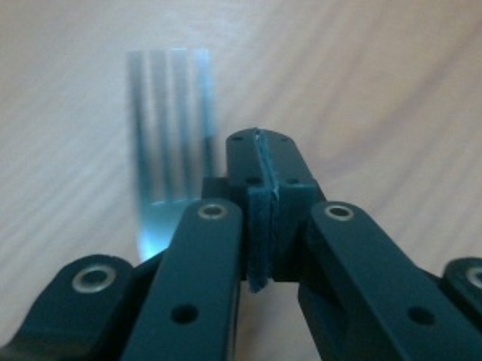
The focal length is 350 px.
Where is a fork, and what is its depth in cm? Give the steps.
Pixel: (168, 134)
Endpoints: (134, 155), (214, 149)
Apparent size = √((214 - 134)² + (155 - 149)²) = 80 px
True size ≈ 2.4 cm
Distance = focal length · true size / apparent size = 350 · 2.4 / 80 = 10.5 cm
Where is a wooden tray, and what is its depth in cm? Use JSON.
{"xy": [413, 105], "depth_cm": 12.5}
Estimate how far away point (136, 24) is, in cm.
11.1
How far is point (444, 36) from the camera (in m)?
0.132
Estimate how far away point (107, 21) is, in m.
0.109
